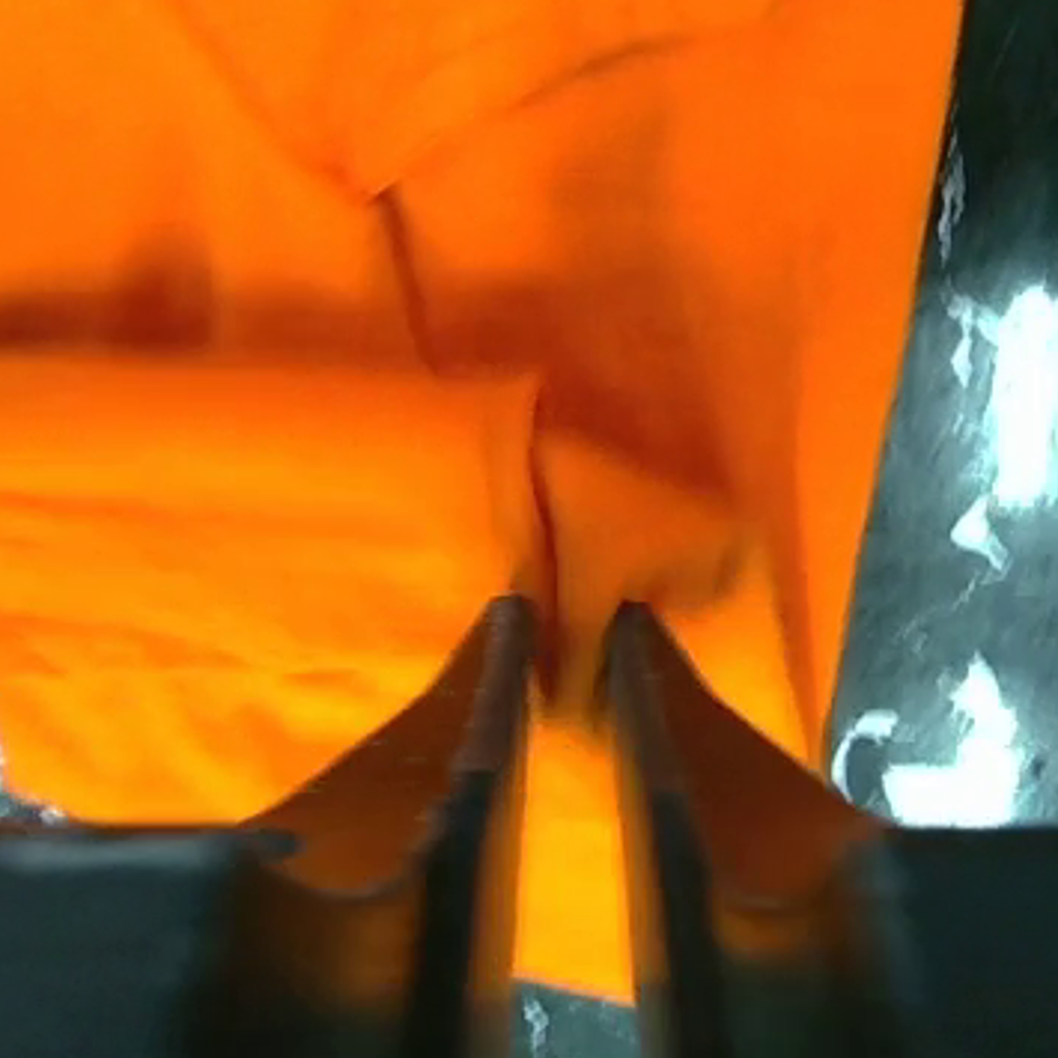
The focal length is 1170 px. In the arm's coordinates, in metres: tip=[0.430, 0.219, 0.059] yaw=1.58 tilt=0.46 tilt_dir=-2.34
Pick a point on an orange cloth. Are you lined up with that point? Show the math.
Orange cloth: at (379, 162)
Spot straight below the gripper: (596, 572)
Gap right in the image ≈ -0.039 m
Gap up in the image ≈ 0.046 m
Image right, in the arm's axes = (cos(yaw), sin(yaw)) = (cos(1.58), sin(1.58)) = (-0.009, 1.000)
Image up, in the arm's axes = (-sin(yaw), cos(yaw)) = (-1.000, -0.009)
Move = gap right × image right + gap up × image up = -0.039 × (-0.009, 1.000) + 0.046 × (-1.000, -0.009) = (-0.046, -0.039) m
New position = tip + move = (0.430, 0.219) + (-0.046, -0.039) = (0.384, 0.180) m
Distance to move = √((-0.046)² + (-0.039)²) = 0.060 m
Lined up (within 0.02 m)? 0.060 ≥ 0.02, so no
